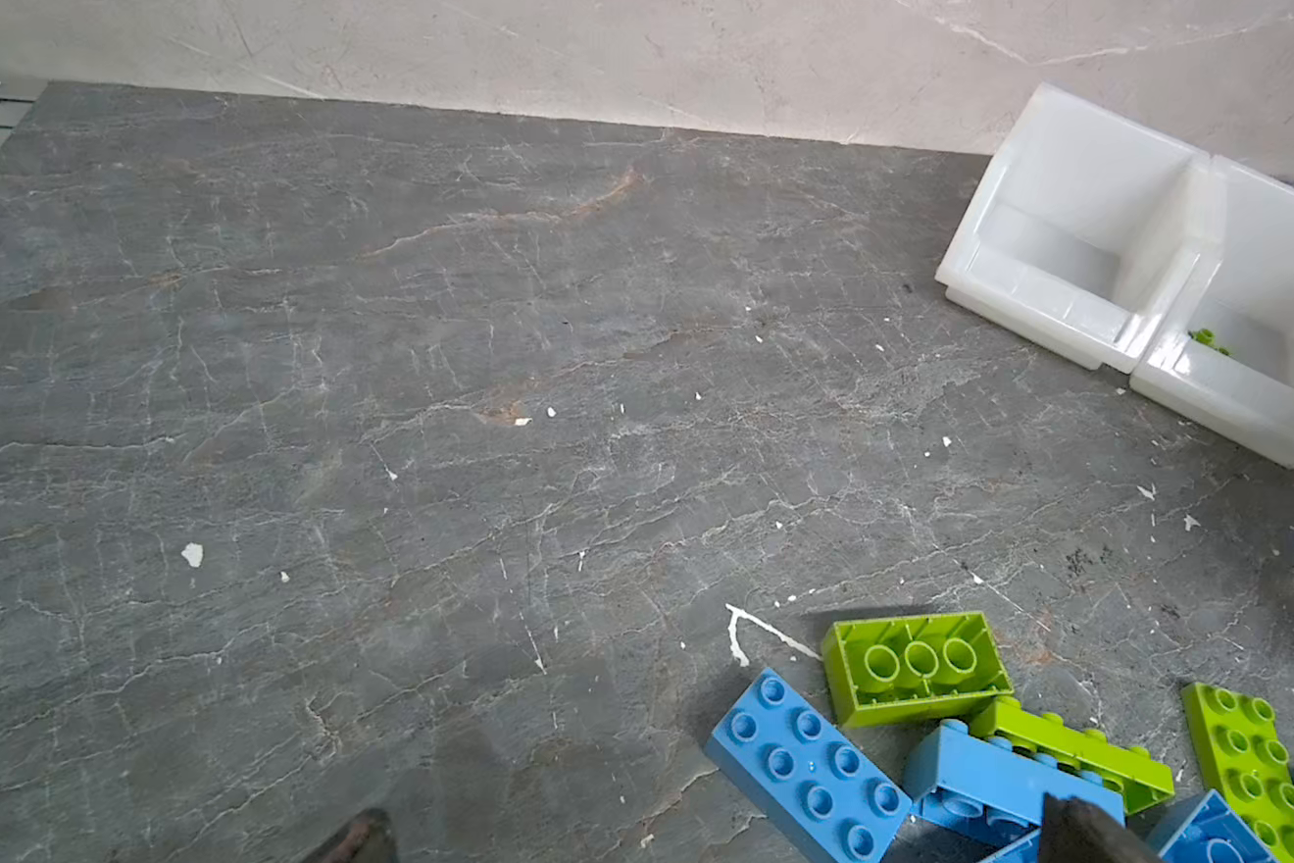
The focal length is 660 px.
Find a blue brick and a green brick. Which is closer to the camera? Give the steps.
Blue brick: pixel (777, 748), depth ~ 21.8 cm
Green brick: pixel (909, 667), depth ~ 24.2 cm
Comparison: 21.8 < 24.2
Answer: blue brick
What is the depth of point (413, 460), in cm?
28.5
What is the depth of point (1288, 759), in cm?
26.3
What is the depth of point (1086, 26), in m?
0.540
